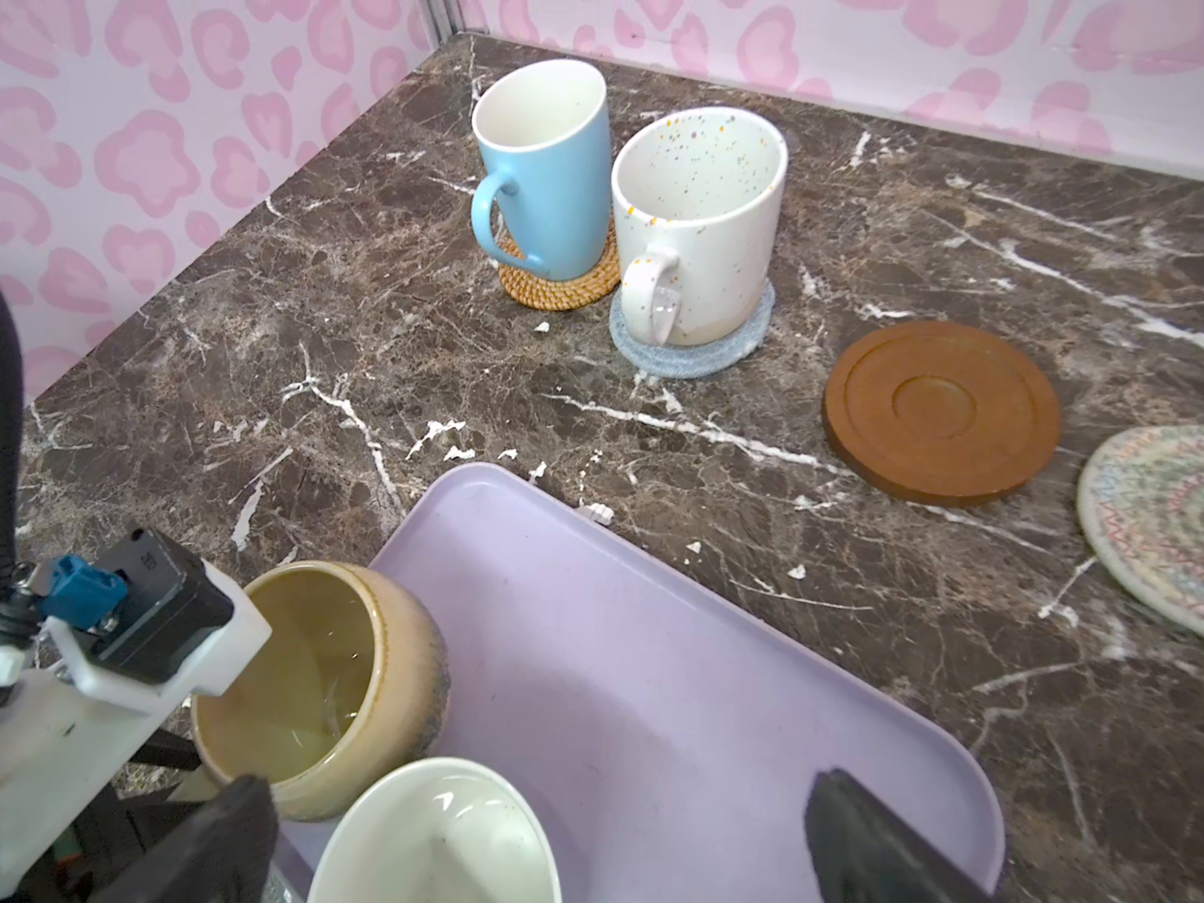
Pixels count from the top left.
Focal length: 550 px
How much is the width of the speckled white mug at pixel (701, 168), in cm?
8 centimeters.
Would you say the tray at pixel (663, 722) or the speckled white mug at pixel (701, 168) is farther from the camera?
The speckled white mug.
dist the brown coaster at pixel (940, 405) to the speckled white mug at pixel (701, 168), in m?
0.19 meters.
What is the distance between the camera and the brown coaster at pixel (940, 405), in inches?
12 inches.
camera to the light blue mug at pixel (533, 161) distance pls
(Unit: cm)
32 centimeters.
